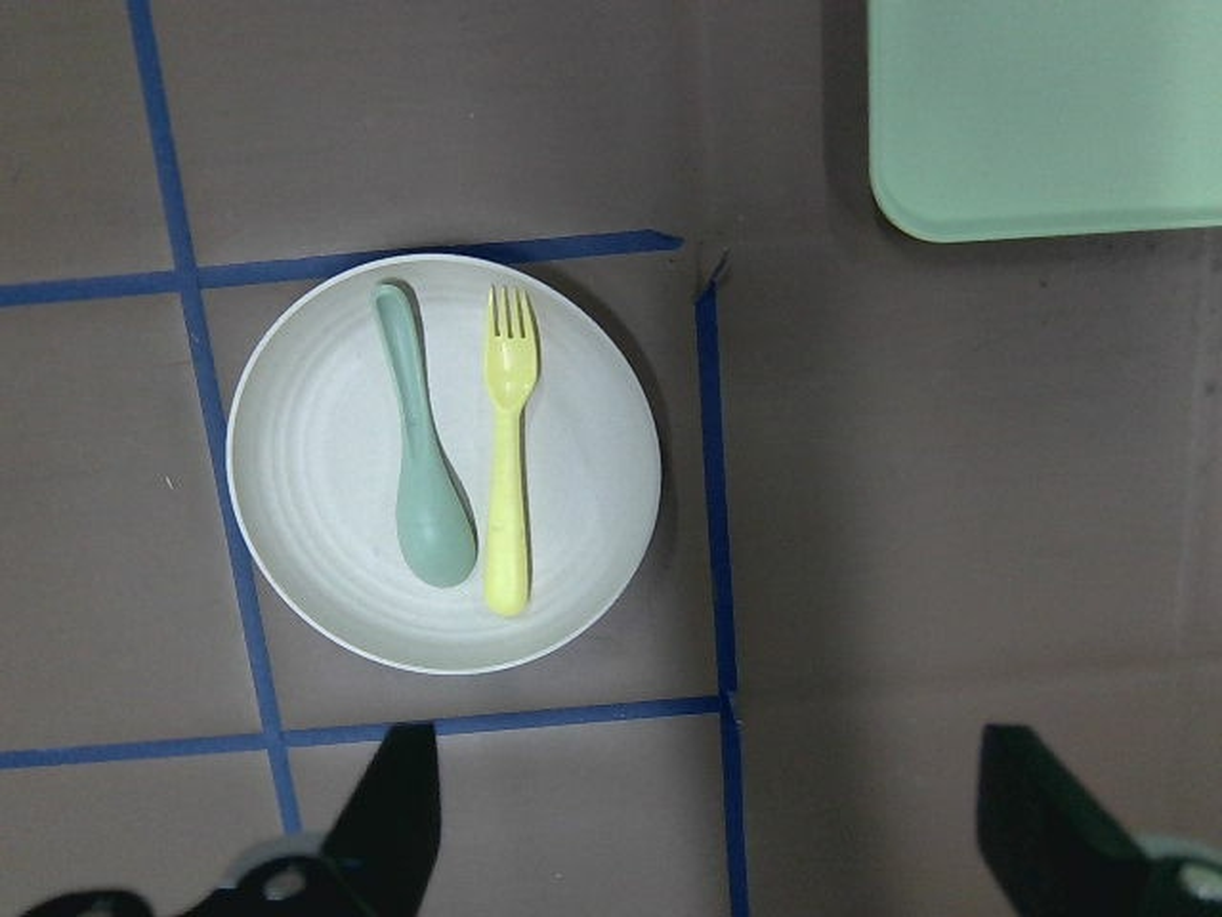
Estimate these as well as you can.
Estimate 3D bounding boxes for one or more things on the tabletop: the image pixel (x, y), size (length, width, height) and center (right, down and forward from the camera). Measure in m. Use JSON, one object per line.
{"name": "white plate", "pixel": [314, 438], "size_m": [0.202, 0.196, 0.019], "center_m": [-0.078, 0.007, 0.431]}

